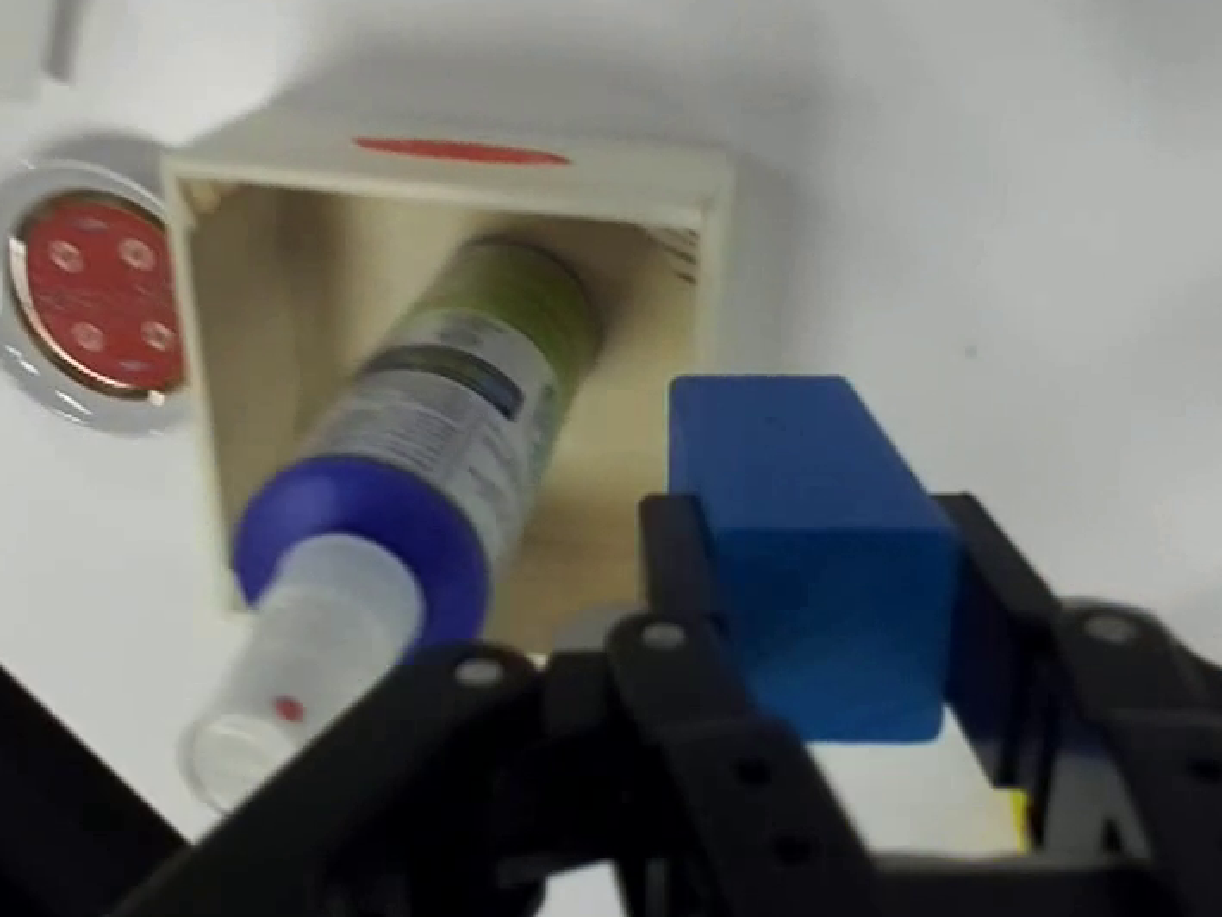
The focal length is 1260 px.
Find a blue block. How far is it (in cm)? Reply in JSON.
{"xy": [812, 462], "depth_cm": 16.7}
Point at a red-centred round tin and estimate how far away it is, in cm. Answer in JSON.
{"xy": [95, 290], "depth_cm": 38.5}
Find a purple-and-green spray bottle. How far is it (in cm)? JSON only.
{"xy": [442, 423], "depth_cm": 26.5}
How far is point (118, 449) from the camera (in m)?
0.423
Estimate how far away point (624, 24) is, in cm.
32.9
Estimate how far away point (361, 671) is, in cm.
22.4
